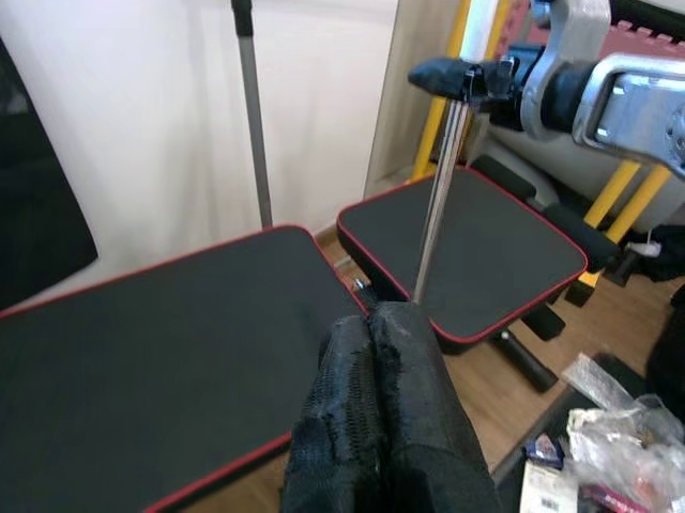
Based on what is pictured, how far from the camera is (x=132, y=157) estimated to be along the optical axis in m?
0.711

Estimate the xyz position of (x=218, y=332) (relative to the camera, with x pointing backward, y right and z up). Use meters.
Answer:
(-0.477, -0.143, -0.087)

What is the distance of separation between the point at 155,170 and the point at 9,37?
285 millimetres

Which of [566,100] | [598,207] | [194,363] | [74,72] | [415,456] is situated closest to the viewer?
[415,456]

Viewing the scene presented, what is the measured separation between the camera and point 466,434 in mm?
65

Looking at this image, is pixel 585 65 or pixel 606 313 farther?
pixel 606 313

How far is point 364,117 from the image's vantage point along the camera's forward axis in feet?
3.434

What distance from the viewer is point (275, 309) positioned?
506 millimetres

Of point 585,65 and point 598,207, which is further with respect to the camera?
point 598,207

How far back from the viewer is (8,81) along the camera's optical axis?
49.3 cm

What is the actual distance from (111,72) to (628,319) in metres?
1.305

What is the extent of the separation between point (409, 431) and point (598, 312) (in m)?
1.299

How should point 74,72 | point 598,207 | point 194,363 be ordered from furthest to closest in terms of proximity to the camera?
point 598,207 > point 74,72 > point 194,363

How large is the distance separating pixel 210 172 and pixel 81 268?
0.286 meters

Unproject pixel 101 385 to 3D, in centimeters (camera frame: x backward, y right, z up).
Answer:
(-42.2, -24.3, -13.0)

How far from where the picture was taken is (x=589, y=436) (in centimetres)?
85.8

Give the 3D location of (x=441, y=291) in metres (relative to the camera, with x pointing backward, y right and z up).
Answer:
(-0.550, 0.118, -0.048)

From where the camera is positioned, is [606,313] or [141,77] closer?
[141,77]

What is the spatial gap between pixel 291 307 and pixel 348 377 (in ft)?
1.462

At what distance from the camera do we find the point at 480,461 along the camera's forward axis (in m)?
0.062

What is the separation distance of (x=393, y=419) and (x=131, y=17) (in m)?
0.694

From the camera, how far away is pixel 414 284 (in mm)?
528

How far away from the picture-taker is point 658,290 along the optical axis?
4.209ft
